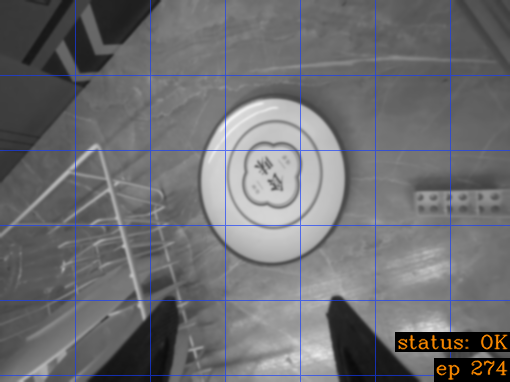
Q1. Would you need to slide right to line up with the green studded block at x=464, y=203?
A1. Yes.

